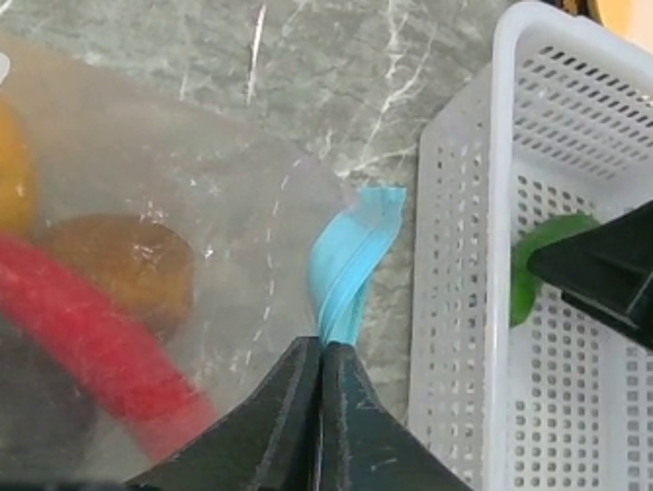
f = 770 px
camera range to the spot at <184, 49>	39.2 centimeters
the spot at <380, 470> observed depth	8.3 centimeters
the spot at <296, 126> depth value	42.5 centimeters
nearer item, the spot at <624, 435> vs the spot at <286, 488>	The spot at <286, 488>
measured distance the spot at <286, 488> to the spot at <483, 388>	27.6 centimeters
